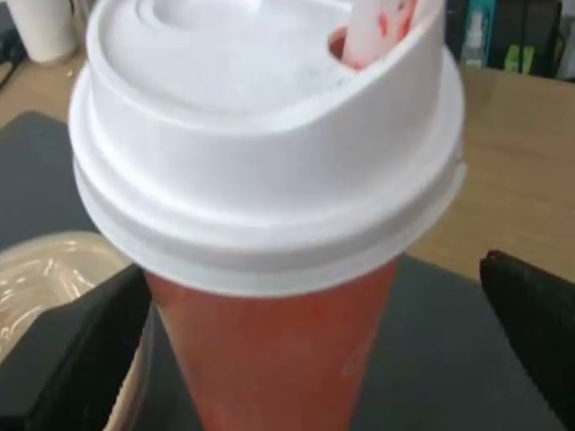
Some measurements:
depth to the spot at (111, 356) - 99 mm
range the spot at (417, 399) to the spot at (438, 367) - 23 mm
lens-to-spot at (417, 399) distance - 240 mm
